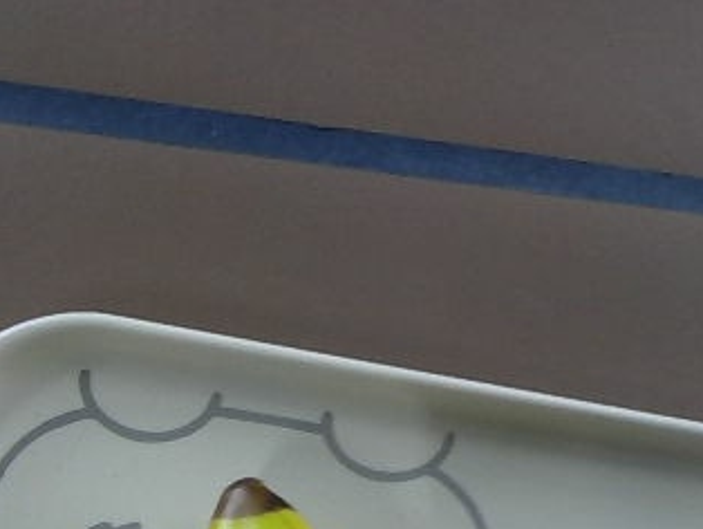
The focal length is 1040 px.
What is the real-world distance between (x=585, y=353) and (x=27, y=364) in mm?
128

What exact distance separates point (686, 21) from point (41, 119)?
16.4 cm

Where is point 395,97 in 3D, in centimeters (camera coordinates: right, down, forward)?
(1.1, -4.1, 25.6)

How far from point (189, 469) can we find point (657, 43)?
0.159 metres

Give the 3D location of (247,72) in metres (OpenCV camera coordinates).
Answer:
(-0.025, -0.046, 0.252)

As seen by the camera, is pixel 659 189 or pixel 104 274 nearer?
pixel 104 274

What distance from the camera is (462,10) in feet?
0.862

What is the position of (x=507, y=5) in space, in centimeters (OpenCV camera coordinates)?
(4.0, -6.6, 26.5)

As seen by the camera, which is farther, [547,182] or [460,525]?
[547,182]

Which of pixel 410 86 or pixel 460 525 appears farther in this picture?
pixel 410 86

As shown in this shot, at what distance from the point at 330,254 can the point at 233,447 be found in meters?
0.050

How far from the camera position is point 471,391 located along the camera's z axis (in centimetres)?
23.6

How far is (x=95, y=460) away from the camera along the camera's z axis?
229 mm

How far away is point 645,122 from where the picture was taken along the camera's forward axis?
10.37 inches

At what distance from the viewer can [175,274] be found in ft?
0.789

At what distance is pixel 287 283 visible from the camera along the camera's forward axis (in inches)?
9.59

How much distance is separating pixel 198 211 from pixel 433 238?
0.184ft

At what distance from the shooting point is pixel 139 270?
0.240 meters

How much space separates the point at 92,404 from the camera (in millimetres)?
231

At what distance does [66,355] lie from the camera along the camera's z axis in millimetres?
229
